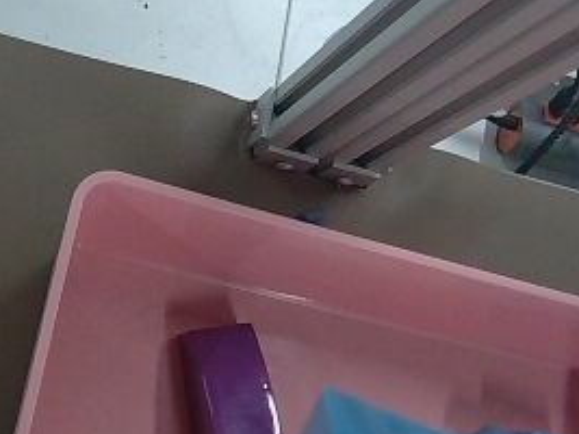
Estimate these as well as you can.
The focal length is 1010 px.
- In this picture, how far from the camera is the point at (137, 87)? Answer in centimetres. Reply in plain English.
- The camera is 49.0 cm from the point at (137, 87).
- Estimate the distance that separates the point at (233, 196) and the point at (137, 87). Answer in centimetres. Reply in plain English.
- Estimated: 7.0 cm.
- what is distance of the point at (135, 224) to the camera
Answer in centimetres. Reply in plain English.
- Around 41.8 cm.
